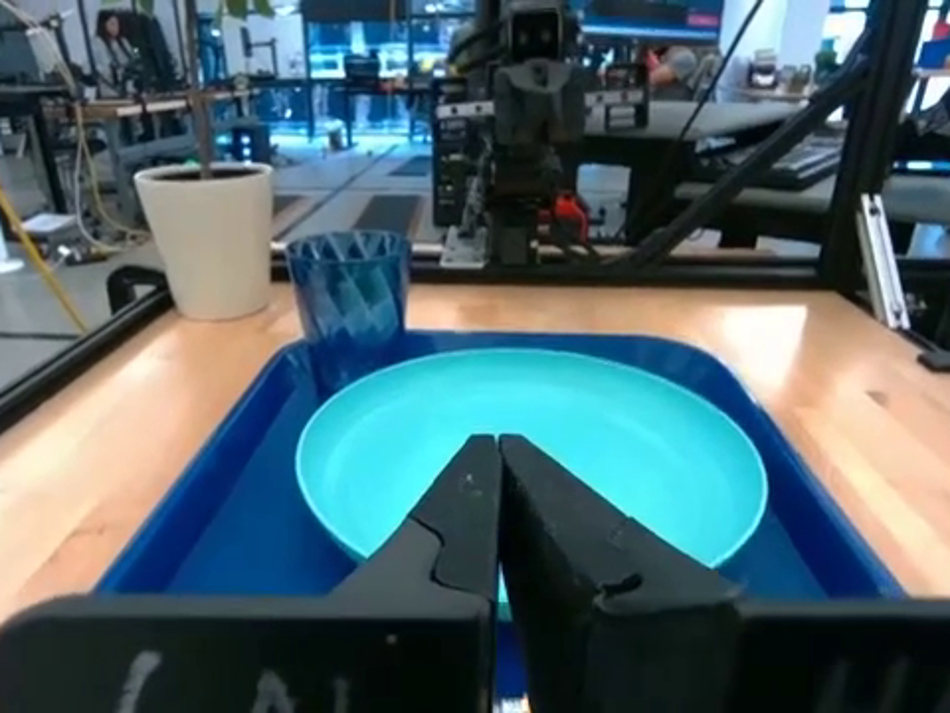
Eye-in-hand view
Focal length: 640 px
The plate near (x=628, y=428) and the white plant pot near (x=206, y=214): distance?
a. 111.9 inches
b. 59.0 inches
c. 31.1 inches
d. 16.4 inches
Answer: d
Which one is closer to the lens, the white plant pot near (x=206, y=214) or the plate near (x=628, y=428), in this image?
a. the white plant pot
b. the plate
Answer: b
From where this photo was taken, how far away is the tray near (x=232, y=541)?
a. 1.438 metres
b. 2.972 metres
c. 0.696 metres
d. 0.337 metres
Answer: d
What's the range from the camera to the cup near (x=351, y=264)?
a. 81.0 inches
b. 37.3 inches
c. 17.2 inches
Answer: c
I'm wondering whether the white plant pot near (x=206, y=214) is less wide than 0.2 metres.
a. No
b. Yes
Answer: b
